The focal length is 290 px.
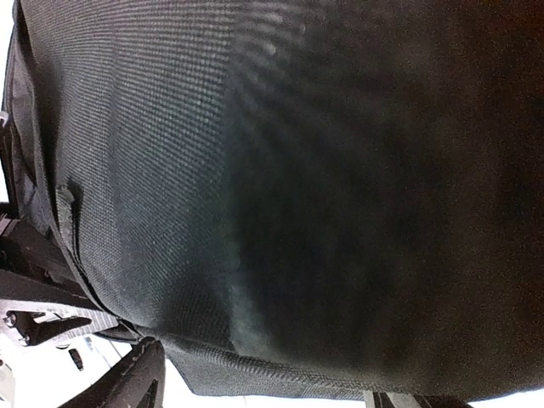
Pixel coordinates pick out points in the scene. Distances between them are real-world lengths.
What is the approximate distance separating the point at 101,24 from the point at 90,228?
73mm

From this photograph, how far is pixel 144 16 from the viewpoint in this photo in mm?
65

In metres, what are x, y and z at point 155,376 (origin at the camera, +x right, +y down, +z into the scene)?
(-0.035, 0.055, 0.078)

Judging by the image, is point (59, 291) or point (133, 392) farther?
point (59, 291)

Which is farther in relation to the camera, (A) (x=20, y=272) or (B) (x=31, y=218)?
(B) (x=31, y=218)

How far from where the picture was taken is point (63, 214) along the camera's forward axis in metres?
0.102

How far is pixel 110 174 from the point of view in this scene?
0.278 ft

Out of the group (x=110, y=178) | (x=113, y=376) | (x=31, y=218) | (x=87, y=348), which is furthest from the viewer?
(x=87, y=348)

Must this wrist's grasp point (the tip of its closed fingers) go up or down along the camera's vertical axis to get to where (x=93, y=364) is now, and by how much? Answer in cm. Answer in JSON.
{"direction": "down", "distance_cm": 35.8}

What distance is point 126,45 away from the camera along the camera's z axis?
70 millimetres

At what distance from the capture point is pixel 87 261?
0.106 m

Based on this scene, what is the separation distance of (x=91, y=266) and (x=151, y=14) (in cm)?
9.7

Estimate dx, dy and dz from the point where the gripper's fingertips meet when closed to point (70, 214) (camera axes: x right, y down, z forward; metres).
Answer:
(-0.081, -0.047, 0.007)

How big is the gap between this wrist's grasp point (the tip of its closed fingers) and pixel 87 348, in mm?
716

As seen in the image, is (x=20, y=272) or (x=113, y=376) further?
(x=20, y=272)

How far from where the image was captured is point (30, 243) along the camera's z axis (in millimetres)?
130

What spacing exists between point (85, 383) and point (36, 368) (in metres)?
0.180

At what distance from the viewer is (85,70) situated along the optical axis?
0.082 metres

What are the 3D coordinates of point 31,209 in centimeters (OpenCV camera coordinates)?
(-20.2, 0.4, 19.6)

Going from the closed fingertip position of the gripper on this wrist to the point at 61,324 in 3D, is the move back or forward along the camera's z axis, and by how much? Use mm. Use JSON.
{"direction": "forward", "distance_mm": 41}

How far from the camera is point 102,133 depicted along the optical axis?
0.082m

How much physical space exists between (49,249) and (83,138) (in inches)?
3.65

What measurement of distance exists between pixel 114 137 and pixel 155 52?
3.0 cm

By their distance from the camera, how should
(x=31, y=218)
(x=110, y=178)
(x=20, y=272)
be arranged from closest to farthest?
(x=110, y=178), (x=20, y=272), (x=31, y=218)

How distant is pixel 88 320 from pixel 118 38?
0.485ft

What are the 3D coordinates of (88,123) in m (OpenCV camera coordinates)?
(-0.061, -0.028, 0.086)

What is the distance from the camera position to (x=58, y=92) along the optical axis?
9.6 cm
